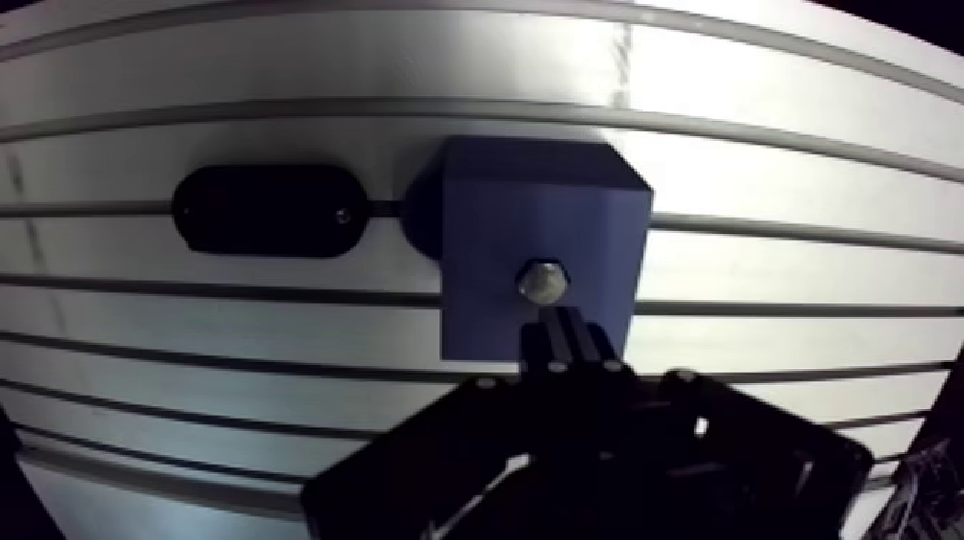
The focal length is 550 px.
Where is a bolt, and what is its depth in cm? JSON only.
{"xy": [542, 283], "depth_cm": 19.9}
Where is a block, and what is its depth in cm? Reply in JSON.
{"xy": [574, 208], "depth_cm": 18.9}
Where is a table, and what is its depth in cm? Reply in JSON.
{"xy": [804, 164], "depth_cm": 24.5}
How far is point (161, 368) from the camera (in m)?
0.314
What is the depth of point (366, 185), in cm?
25.9
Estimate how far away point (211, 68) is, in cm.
23.1
